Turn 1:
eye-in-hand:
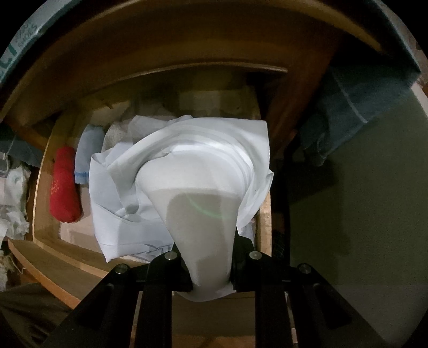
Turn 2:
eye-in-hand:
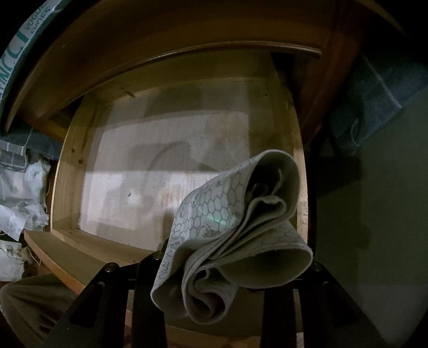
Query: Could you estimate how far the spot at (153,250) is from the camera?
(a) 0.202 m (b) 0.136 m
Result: a
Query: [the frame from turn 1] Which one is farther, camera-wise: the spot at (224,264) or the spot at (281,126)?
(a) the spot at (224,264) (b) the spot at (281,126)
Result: b
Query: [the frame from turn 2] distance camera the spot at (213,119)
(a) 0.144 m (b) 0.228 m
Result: b
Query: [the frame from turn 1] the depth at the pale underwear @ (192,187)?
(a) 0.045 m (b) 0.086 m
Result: b
